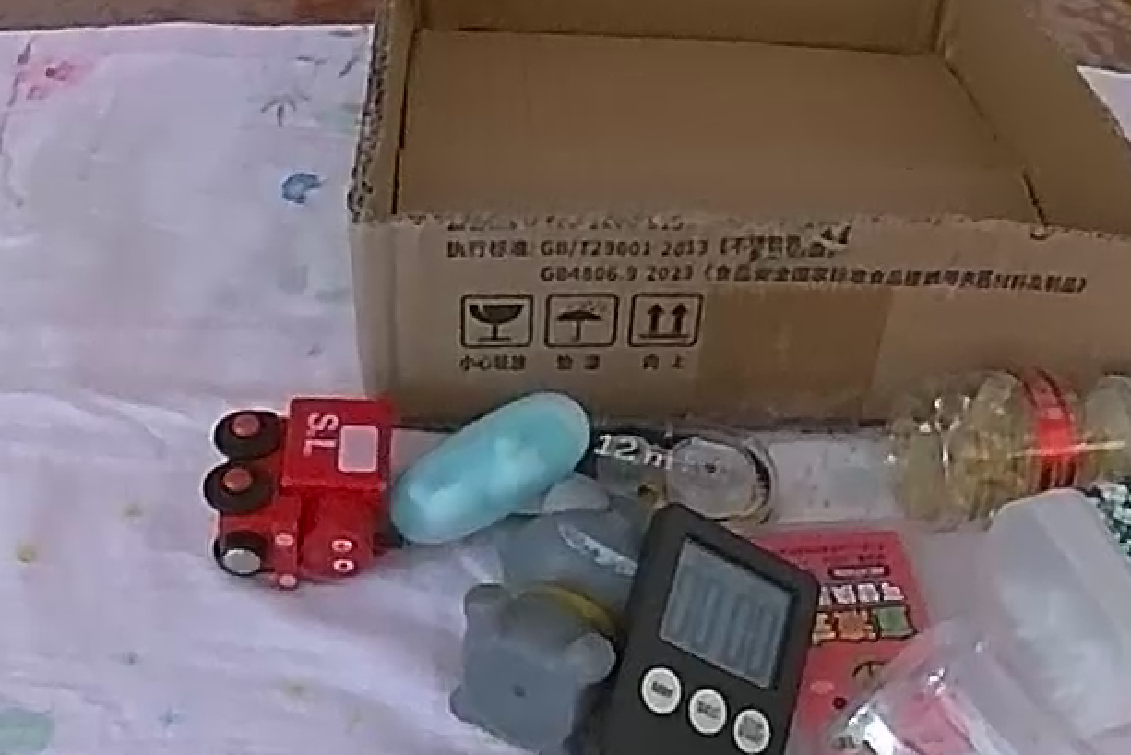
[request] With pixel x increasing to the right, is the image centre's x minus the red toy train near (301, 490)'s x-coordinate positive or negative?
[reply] Positive.
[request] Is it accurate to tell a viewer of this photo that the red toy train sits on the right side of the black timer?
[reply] No.
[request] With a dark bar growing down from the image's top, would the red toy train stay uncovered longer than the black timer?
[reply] No.
